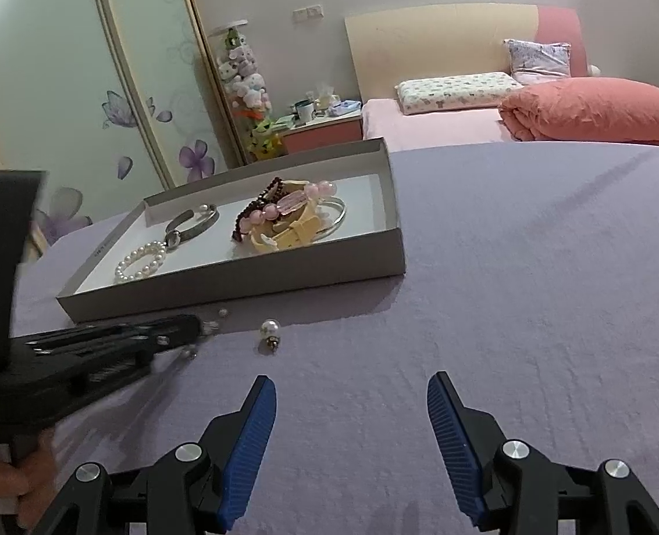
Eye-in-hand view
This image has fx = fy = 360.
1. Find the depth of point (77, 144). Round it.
~40 inches
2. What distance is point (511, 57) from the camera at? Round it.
~64 inches
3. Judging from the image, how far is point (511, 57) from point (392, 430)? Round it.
~88 inches
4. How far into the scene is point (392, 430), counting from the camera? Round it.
~6 inches
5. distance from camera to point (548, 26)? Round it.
~59 inches
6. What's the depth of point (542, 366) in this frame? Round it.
~6 inches
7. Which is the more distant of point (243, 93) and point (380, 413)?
point (243, 93)
